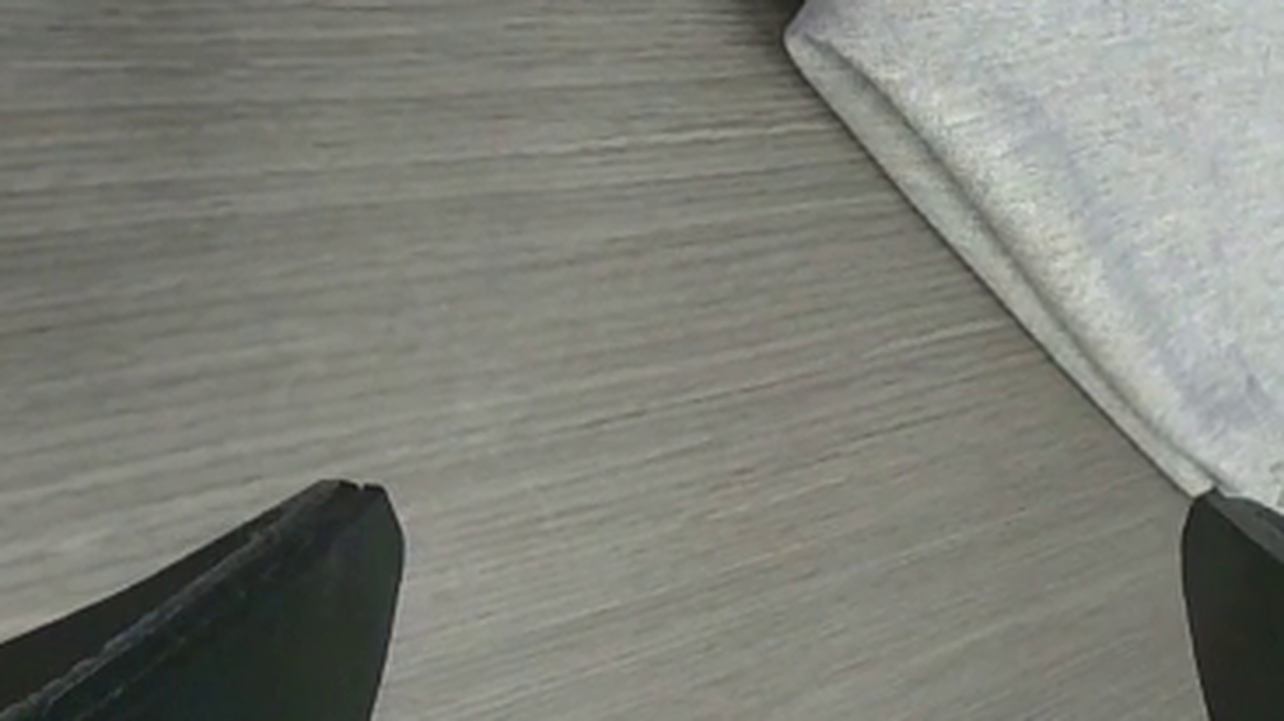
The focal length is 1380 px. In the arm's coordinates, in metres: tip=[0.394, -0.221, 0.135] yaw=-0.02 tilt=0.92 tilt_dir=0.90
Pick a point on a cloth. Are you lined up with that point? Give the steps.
Cloth: at (1170, 15)
Going straight down, the gripper lands at: (364, 350)
Offset right in the image ≈ 0.211 m
Offset up in the image ≈ 0.063 m
Image right, in the arm's axes = (cos(yaw), sin(yaw)) = (cos(-0.02), sin(-0.02)) = (1.000, -0.020)
Image up, in the arm's axes = (-sin(yaw), cos(yaw)) = (0.020, 1.000)
Move = offset right × image right + offset up × image up = 0.211 × (1.000, -0.020) + 0.063 × (0.020, 1.000) = (0.212, 0.059) m
New position = tip + move = (0.394, -0.221) + (0.212, 0.059) = (0.606, -0.162) m
Length of the move = √(0.212² + 0.059²) = 0.220 m
Lined up (within 0.02 m)? 0.220 ≥ 0.02, so no
